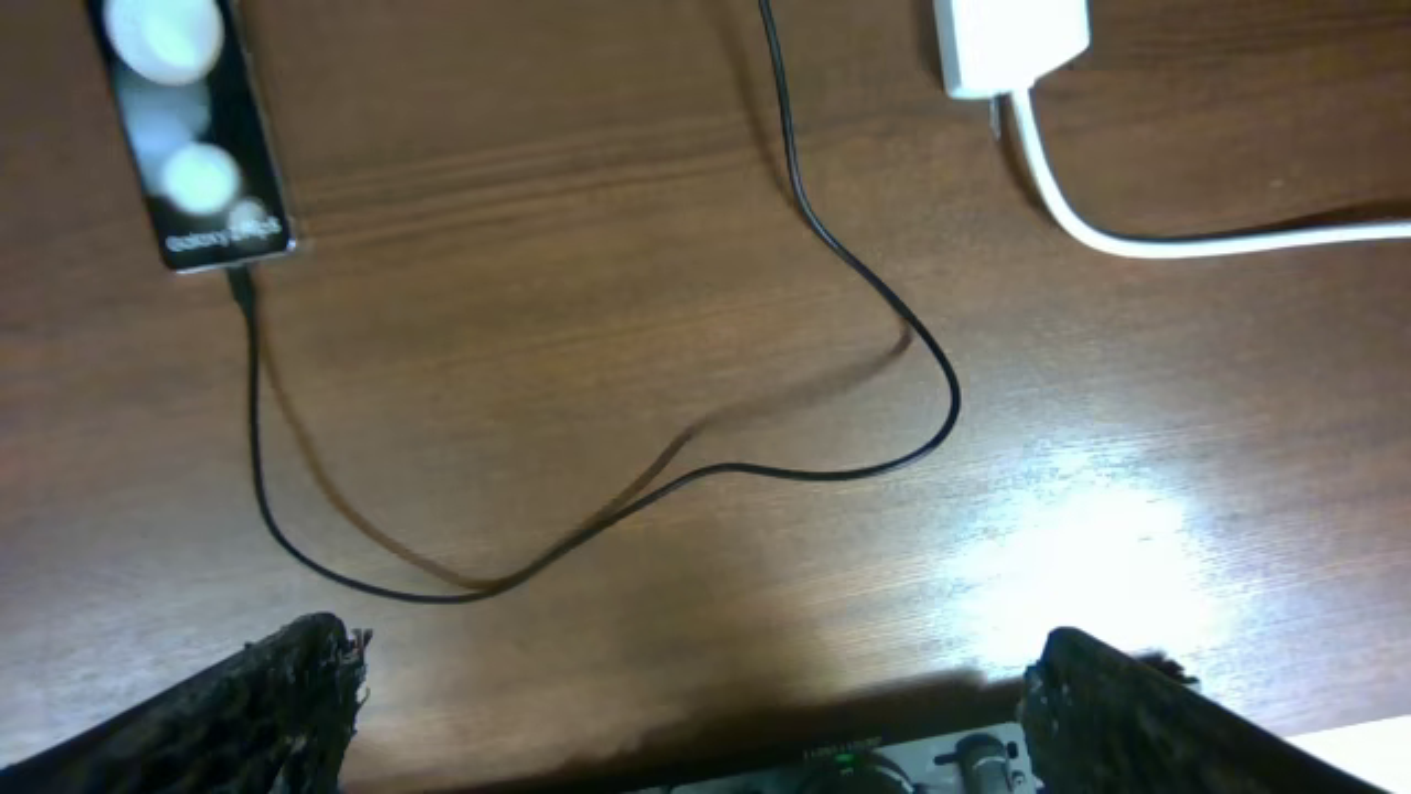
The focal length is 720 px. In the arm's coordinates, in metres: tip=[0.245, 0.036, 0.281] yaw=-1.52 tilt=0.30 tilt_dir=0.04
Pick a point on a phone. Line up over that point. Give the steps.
Phone: pixel (168, 40)
Where the gripper would land: (699, 389)
Offset right in the image ≈ -0.265 m
Offset up in the image ≈ 0.174 m
Image right, in the arm's axes = (cos(yaw), sin(yaw)) = (cos(-1.52), sin(-1.52)) = (0.051, -0.999)
Image up, in the arm's axes = (-sin(yaw), cos(yaw)) = (0.999, 0.051)
Move = offset right × image right + offset up × image up = -0.265 × (0.051, -0.999) + 0.174 × (0.999, 0.051) = (0.160, 0.274) m
Goal = tip + move = (0.245, 0.036) + (0.160, 0.274) = (0.405, 0.310) m
Distance to move = √(0.160² + 0.274²) = 0.317 m
Already lined up (within 0.02 m)? 0.317 ≥ 0.02, so no
